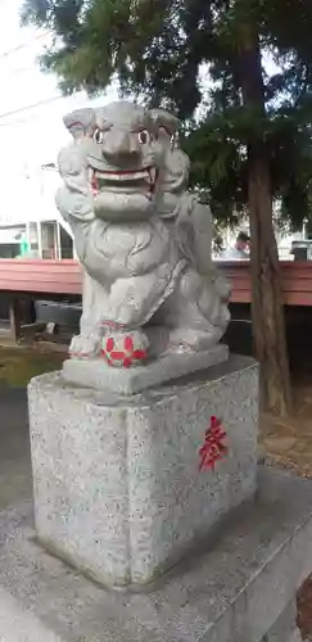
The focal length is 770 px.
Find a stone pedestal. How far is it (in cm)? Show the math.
Pixel: (139, 468)
Edges: (36, 524), (257, 406)
Apparent span = sqrt((257 - 36)^2 + (524 - 406)^2) = 251 px
Real span: about 81.9 cm
Depth = focal length * real span / apparent span = 770 * 81.9 / 251 = 251.2 cm
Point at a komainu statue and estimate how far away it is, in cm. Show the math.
Pixel: (139, 238)
Edges: (111, 104), (162, 353)
Apparent span = sqrt((162 - 111)^2 + (353 - 104)^2) = 254 px
Real span: about 85.9 cm
Depth = focal length * real span / apparent span = 770 * 85.9 / 254 = 260.4 cm
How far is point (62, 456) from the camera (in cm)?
255.9
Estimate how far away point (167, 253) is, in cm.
264.5
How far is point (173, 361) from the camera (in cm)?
265.6
